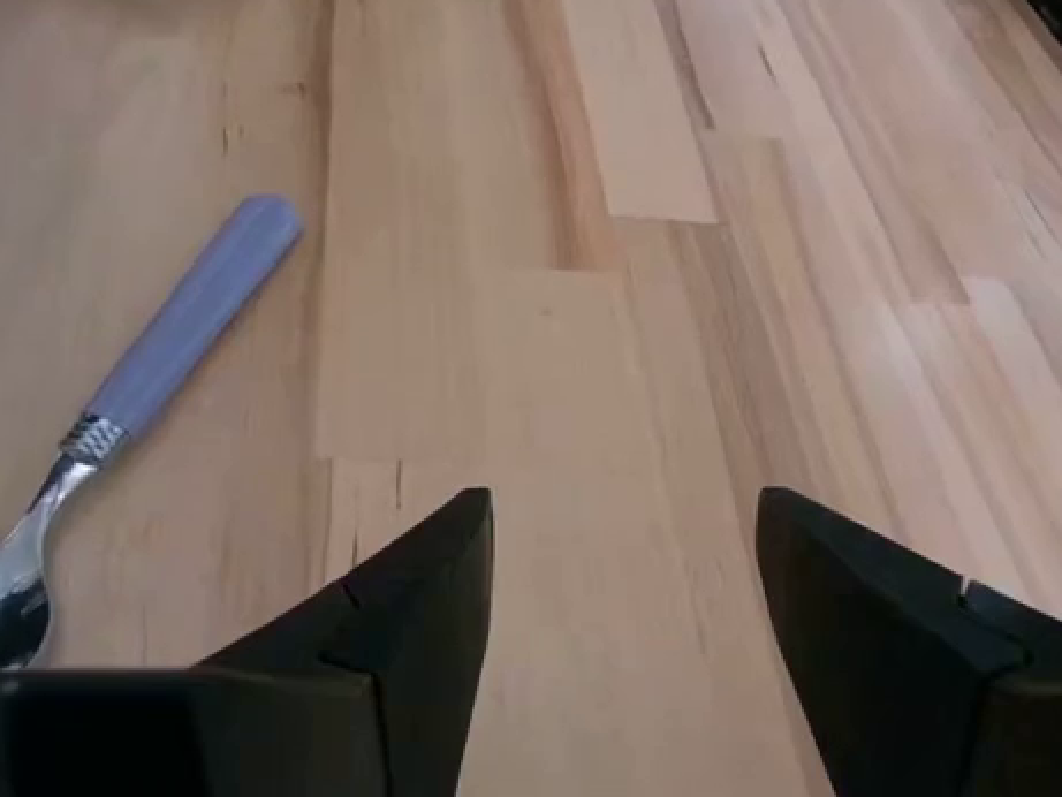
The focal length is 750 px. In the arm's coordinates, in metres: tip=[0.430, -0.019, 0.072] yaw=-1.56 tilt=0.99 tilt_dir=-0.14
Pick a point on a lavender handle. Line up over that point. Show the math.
Lavender handle: pixel (190, 319)
Going straight down, the gripper lands at: (533, 658)
Gap right in the image: about -0.094 m
Gap up in the image: about 0.077 m
Image right, in the arm's axes = (cos(yaw), sin(yaw)) = (cos(-1.56), sin(-1.56)) = (0.011, -1.000)
Image up, in the arm's axes = (-sin(yaw), cos(yaw)) = (1.000, 0.011)
Move = gap right * image right + gap up * image up = -0.094 * (0.011, -1.000) + 0.077 * (1.000, 0.011) = (0.076, 0.095) m
Target = tip + move = (0.430, -0.019) + (0.076, 0.095) = (0.506, 0.076) m
Length of the move = sqrt(0.076^2 + 0.095^2) = 0.122 m
Already lined up (within 0.02 m)? 0.122 >= 0.02, so no
